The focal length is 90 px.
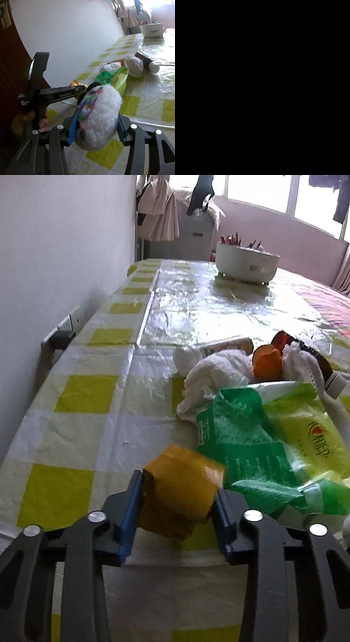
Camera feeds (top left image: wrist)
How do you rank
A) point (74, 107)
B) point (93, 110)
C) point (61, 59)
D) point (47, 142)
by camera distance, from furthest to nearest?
1. point (61, 59)
2. point (74, 107)
3. point (93, 110)
4. point (47, 142)

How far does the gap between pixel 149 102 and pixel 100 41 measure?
2.880 feet

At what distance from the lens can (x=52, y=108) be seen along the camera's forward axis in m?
0.31

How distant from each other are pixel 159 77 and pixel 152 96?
3.22 inches

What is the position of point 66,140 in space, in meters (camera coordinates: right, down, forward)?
(-0.020, 0.046, 0.064)

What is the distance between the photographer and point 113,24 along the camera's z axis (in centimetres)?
102.2

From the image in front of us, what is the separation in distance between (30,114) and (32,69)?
0.258 ft

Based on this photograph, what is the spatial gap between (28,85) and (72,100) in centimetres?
17.2

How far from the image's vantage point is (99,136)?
0.263 feet

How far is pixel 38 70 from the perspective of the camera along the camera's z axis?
140mm

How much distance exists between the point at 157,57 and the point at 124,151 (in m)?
0.35

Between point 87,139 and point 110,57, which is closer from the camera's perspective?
point 87,139

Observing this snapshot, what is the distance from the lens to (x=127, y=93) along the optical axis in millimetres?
202

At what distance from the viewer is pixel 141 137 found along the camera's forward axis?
0.05 metres

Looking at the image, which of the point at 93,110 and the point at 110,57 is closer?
the point at 93,110

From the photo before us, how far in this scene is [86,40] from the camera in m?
0.72

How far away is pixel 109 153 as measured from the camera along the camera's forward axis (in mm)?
114

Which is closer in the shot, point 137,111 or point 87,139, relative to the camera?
point 87,139

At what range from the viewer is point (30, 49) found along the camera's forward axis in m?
0.41

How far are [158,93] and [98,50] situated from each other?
79.5 centimetres

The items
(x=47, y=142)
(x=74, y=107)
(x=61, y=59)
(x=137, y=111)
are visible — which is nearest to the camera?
(x=47, y=142)

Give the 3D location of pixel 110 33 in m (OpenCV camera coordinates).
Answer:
(0.288, -0.730, 0.974)

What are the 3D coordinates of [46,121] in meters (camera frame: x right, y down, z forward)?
(-0.091, 0.074, 0.167)
